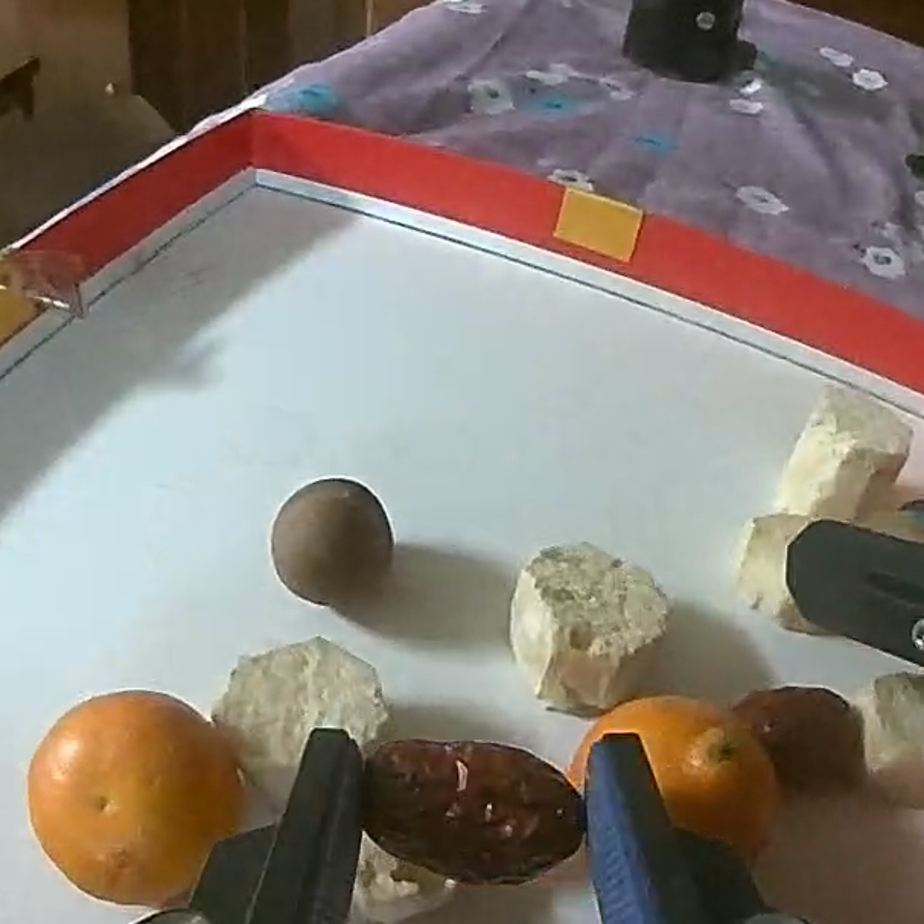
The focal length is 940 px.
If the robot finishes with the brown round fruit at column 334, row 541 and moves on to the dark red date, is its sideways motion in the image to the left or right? Right
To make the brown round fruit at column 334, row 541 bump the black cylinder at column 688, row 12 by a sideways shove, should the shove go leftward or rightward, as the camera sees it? Rightward
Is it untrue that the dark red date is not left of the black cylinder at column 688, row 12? Yes
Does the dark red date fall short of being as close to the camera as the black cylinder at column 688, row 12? No
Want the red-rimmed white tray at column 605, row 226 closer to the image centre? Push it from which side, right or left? Right
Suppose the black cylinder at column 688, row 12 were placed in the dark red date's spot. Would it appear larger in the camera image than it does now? Yes
